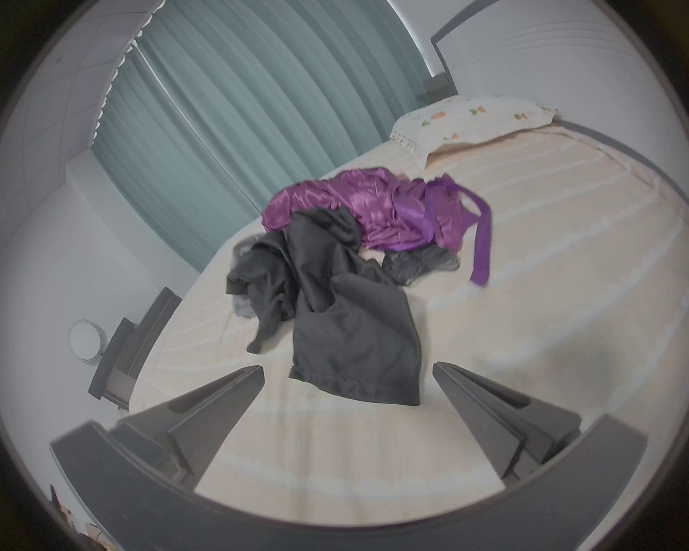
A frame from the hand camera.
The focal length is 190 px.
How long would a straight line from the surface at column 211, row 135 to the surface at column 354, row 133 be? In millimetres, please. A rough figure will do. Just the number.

1160

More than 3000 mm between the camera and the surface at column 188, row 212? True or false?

false

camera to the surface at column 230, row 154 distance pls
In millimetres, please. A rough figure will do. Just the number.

1209

